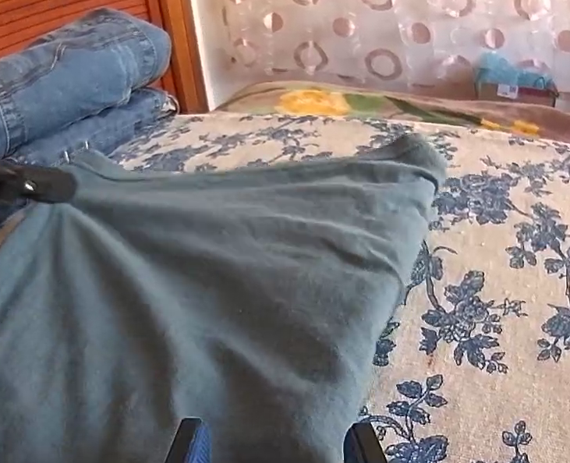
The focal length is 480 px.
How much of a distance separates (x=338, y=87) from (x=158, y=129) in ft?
3.452

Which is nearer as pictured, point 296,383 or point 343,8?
point 296,383

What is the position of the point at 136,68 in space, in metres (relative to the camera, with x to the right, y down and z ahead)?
(-0.124, -0.142, 0.382)

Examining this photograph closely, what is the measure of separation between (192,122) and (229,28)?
1962mm

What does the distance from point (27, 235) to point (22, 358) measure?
0.309 feet

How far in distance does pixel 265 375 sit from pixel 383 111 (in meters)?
1.187

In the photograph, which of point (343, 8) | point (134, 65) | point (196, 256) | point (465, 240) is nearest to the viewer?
point (196, 256)

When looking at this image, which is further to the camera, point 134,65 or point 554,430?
point 134,65

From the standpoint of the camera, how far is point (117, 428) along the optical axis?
0.140 metres

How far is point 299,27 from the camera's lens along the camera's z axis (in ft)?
6.751

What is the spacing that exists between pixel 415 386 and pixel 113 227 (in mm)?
170

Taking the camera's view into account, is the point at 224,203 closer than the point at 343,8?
Yes

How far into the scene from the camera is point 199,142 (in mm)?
399

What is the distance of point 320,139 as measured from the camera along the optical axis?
372mm

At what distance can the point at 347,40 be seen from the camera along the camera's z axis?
2003 millimetres

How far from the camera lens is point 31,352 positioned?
174 mm

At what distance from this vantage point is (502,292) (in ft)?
0.652

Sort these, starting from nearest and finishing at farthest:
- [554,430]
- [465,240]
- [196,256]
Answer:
1. [554,430]
2. [196,256]
3. [465,240]

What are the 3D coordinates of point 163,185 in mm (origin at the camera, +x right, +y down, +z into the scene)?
(-71, -28, 277)

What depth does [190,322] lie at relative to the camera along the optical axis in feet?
0.579

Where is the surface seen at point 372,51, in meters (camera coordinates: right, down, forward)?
(0.378, -0.801, 1.985)

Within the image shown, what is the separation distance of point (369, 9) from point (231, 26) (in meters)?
0.678

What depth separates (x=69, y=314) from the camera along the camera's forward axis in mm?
192
